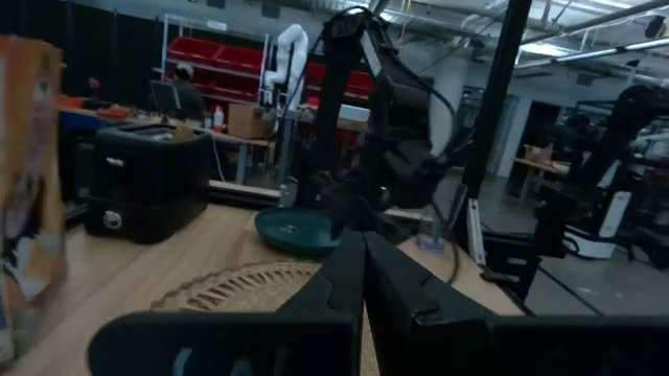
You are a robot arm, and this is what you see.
| sensor-to-spot at pixel x=82, y=312 distance | 13.9 in |
| the spot at pixel x=483, y=42–the spot at pixel x=335, y=103 distance | 194.1 in |
| farther from viewpoint the spot at pixel x=147, y=227 vs the spot at pixel x=582, y=275 | The spot at pixel x=582, y=275 |
